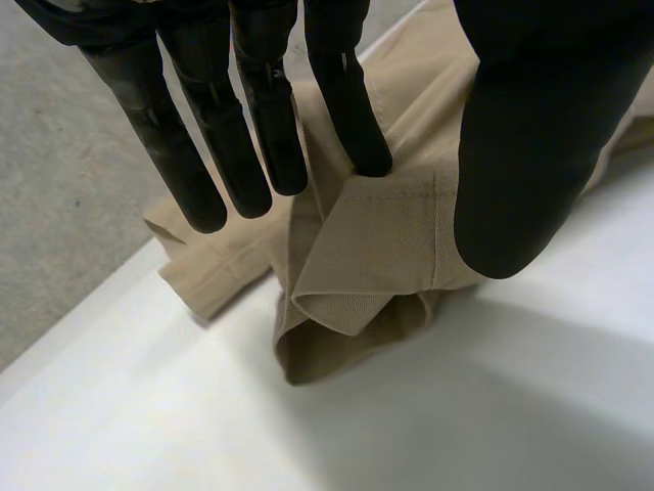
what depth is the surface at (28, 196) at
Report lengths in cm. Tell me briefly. 51.2 cm from the camera.
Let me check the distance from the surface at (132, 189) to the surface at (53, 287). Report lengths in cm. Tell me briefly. ~16.9 cm
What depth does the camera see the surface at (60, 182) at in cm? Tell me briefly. About 52.8 cm from the camera.
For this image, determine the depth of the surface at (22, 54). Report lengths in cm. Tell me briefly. 49.1 cm or so.
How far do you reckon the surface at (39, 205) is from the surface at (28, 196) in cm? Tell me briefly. 1.5 cm or so.
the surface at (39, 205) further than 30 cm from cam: yes
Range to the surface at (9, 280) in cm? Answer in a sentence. It's about 51.4 cm away.
